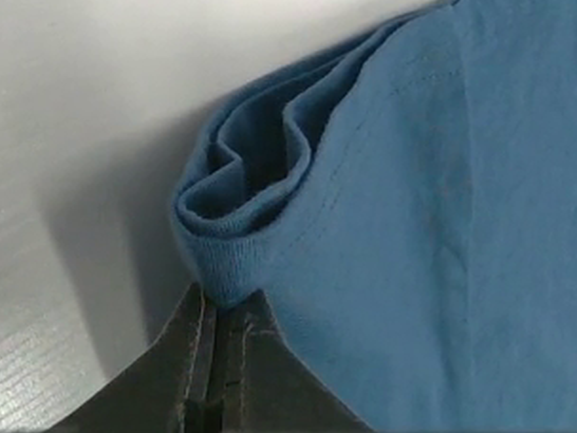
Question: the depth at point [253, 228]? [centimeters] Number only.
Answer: 15.5

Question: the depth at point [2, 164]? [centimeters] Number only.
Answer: 14.4

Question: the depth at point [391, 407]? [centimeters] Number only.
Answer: 22.6

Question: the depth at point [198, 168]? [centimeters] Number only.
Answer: 16.4

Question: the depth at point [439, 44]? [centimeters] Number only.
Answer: 22.1

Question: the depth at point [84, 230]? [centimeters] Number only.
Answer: 15.9

